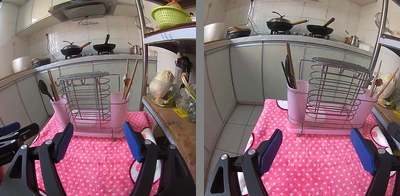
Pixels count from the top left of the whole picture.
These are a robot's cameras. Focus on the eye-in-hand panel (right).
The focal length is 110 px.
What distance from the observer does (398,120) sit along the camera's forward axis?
0.38 metres

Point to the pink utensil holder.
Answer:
(332, 106)

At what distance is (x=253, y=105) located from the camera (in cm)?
121.3

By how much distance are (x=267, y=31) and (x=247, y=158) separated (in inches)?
62.54

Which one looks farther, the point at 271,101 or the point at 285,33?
the point at 285,33

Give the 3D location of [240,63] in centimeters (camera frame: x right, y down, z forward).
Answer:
(-63.2, -34.2, 92.7)

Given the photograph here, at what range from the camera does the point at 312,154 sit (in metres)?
0.28

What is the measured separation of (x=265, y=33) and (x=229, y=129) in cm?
126.6

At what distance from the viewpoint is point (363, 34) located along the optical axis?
3.603 feet

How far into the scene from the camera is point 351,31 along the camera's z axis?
4.144ft

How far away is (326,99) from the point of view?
1216 mm

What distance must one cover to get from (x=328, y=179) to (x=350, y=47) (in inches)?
41.79

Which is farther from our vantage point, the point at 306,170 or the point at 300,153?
the point at 300,153

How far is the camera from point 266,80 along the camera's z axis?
3.440 feet

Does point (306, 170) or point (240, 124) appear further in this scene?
point (240, 124)

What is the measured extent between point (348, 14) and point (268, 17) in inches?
44.88

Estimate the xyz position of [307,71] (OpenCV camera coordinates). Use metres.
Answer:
(0.054, -0.262, 1.026)

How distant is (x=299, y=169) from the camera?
240 mm
